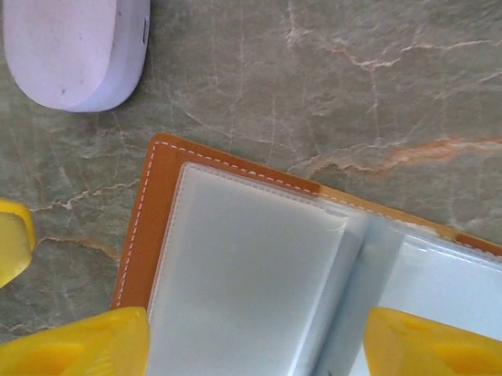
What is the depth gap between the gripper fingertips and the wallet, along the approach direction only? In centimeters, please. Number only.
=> 2.7
